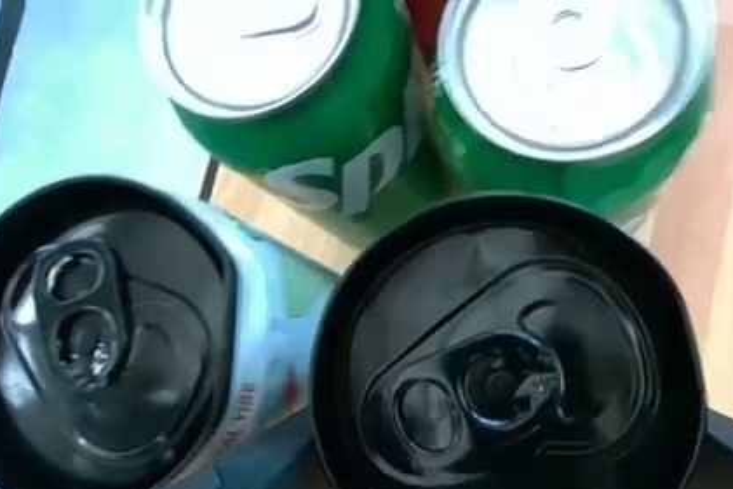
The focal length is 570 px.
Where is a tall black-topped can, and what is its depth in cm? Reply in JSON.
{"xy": [131, 319], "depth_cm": 8.8}
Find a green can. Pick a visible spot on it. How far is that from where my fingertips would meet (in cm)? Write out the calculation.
Where the fingertips would meet: pixel (492, 417), depth ≈ 11.0 cm
Green can: pixel (577, 77), depth ≈ 11.7 cm
Ahead = object depth − fingertip depth = 11.7 − 11.0 = 0.7 cm
Right of the fingertips ≈ 1.8 cm
Down from the fingertips ≈ -6.9 cm
Distance = √(ahead² + right² + down²) = √(0.7² + 1.8² + (-6.9)²) = 7.2 cm
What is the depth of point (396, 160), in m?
0.163
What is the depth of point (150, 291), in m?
0.089
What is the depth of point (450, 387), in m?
0.081
